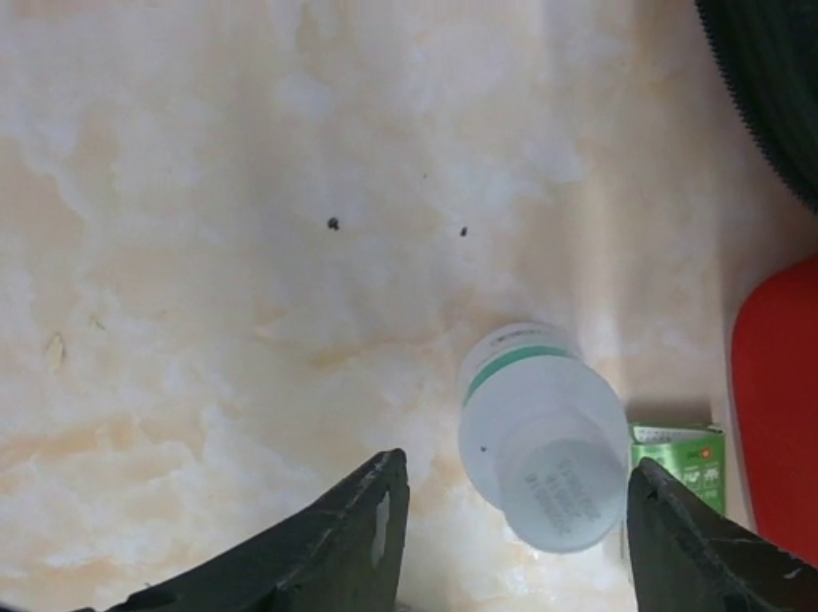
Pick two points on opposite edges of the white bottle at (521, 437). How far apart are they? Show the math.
Real size ≈ 4.4 cm
Opposite edges: (460, 437), (629, 437)
Apparent size = 629 - 460 = 169 px
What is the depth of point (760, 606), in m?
0.072
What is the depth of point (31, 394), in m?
0.237
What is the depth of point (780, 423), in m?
0.216
